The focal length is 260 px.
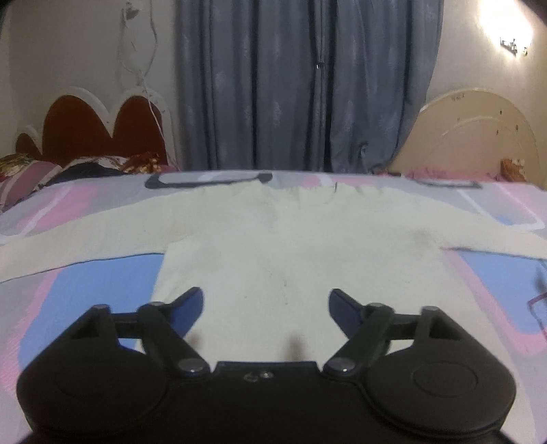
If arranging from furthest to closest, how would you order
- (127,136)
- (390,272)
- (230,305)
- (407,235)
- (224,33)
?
(127,136)
(224,33)
(407,235)
(390,272)
(230,305)

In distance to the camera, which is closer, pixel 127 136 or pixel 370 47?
pixel 370 47

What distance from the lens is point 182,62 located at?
1005 mm

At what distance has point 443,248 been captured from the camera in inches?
11.96

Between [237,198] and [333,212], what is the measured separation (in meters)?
0.154

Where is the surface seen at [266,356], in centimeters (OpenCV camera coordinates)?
(-0.1, 10.4, 19.6)

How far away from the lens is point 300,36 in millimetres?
968

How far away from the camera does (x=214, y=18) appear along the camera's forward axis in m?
0.858

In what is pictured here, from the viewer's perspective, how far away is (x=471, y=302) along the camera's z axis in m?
0.220

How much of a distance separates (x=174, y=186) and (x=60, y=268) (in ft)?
0.842

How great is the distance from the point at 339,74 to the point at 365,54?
0.185m

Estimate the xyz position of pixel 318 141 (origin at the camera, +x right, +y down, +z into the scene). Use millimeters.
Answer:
(264, -477, 1257)

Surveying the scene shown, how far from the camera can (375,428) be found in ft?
0.126

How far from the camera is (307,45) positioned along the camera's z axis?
100.5cm

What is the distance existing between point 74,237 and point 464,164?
1980 millimetres

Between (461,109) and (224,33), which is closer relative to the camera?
(224,33)

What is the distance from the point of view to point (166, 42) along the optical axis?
3.285 ft
